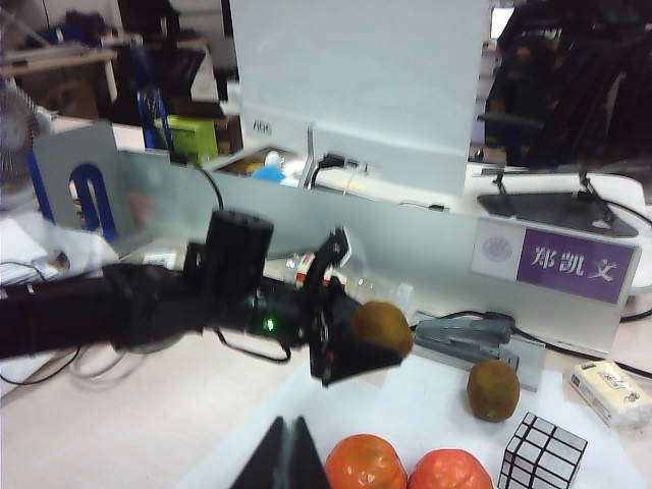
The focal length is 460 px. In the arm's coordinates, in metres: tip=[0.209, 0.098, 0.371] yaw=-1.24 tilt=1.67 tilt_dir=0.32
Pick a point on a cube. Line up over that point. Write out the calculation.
Cube: pixel (542, 450)
Going straight down, the gripper lands: below the picture
Error right in the picture: about 0.189 m
Error up in the picture: about 0.237 m
Picture right, in the arm's axes = (cos(yaw), sin(yaw)) = (cos(-1.24), sin(-1.24)) = (0.325, -0.946)
Picture up, in the arm's axes = (-sin(yaw), cos(yaw)) = (0.946, 0.325)
Move = error right * picture right + error up * picture up = 0.189 * (0.325, -0.946) + 0.237 * (0.946, 0.325) = (0.286, -0.102) m
Goal = tip + move = (0.209, 0.098) + (0.286, -0.102) = (0.495, -0.004) m
Distance to move = sqrt(0.286^2 + (-0.102)^2) = 0.304 m
Lined up before moving (within 0.02 m)? 0.304 >= 0.02, so no
